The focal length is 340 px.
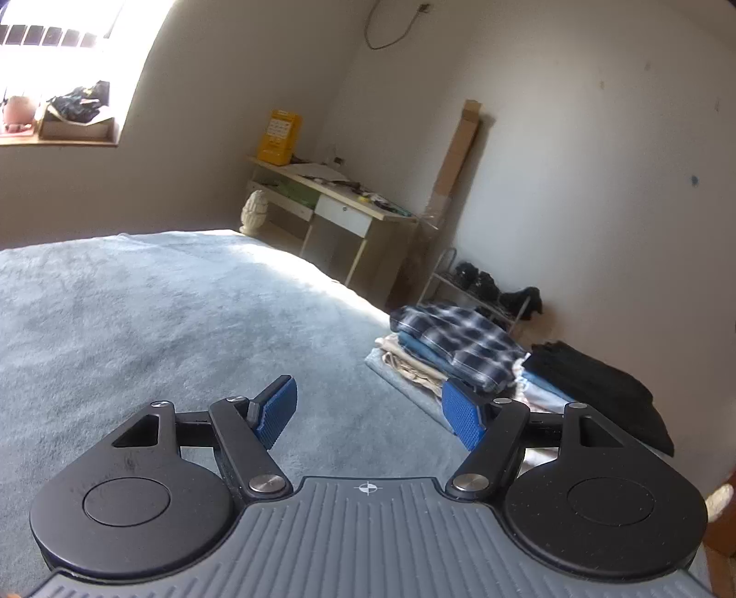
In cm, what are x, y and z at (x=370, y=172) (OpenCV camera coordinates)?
(0.4, -68.5, 166.5)

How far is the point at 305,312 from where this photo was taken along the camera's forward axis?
702 millimetres

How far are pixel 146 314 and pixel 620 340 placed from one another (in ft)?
5.715

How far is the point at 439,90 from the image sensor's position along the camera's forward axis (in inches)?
56.76

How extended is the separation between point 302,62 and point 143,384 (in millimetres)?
1652

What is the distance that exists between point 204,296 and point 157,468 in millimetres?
598

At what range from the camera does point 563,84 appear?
117.2 cm

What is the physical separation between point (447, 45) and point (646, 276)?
1489mm

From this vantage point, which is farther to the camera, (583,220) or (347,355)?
(583,220)

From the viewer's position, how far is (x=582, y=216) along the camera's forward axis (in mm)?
1281

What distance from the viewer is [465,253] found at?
1.552 m

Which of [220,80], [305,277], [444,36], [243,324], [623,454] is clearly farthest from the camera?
[444,36]

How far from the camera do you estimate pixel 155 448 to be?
68mm

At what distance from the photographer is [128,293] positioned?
50.0 cm

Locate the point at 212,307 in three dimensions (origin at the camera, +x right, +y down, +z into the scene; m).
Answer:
(-0.283, 0.001, 0.578)

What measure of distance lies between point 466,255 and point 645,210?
905 millimetres

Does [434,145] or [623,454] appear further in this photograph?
[434,145]

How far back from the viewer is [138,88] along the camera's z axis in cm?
86.6

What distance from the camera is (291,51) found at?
1288 millimetres

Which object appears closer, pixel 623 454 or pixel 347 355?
pixel 623 454

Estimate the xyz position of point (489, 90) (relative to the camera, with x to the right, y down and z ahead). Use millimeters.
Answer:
(575, -1036, 1343)

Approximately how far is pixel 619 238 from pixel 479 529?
163.5 cm

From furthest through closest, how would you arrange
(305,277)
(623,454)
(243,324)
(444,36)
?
(444,36), (305,277), (243,324), (623,454)
